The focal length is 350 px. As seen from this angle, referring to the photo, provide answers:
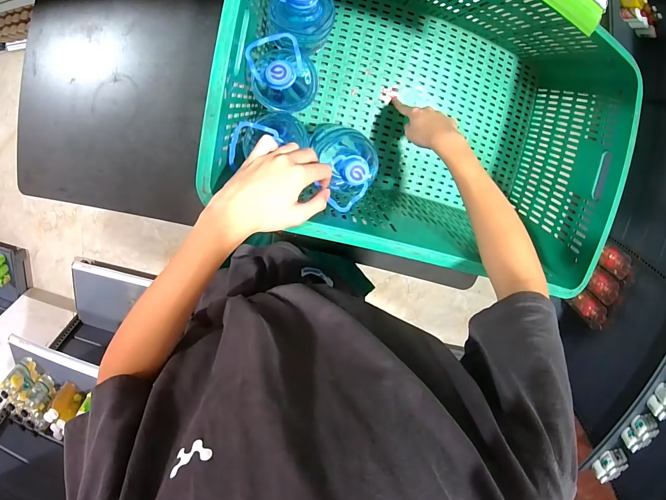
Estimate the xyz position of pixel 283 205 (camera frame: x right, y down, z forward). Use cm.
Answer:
(-5.2, -4.7, 36.1)

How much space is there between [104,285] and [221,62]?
4.455 ft

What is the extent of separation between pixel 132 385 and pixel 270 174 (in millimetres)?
264

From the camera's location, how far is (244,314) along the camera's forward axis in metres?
0.354

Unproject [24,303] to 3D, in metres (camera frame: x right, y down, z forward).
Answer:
(-1.607, 0.255, 1.257)

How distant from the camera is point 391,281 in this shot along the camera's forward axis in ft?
5.346

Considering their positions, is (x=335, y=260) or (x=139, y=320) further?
(x=335, y=260)

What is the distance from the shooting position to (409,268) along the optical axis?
781 mm

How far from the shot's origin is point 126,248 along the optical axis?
1.440 m

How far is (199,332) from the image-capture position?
391mm

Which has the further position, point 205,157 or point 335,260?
point 335,260

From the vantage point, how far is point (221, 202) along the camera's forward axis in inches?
13.41

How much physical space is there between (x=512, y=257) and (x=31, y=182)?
980 millimetres

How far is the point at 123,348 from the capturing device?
322 millimetres

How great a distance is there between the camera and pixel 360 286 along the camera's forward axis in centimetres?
61.6

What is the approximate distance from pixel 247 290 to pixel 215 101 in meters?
0.264

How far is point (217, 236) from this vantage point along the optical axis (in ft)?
1.095

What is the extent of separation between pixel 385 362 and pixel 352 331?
0.055 m

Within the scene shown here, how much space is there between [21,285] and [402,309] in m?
2.118

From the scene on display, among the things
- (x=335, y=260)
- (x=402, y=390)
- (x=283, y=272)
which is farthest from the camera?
(x=335, y=260)

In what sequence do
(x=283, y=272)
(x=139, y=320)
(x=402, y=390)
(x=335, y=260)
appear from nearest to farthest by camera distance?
(x=402, y=390)
(x=139, y=320)
(x=283, y=272)
(x=335, y=260)

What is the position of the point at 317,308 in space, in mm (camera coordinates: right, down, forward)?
(-17, 66, 386)
